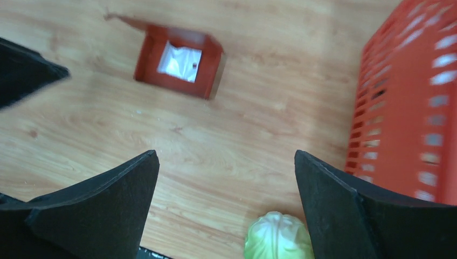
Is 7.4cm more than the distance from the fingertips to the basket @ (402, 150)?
No.
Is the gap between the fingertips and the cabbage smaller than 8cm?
No.
